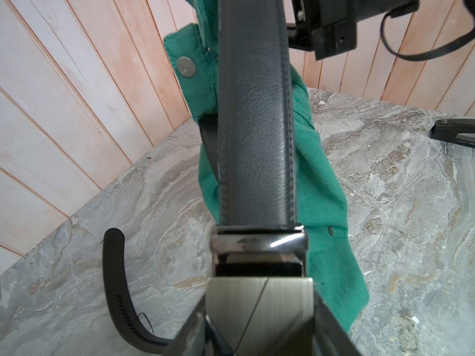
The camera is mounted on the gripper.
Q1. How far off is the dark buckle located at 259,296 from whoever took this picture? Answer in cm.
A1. around 6.5 cm

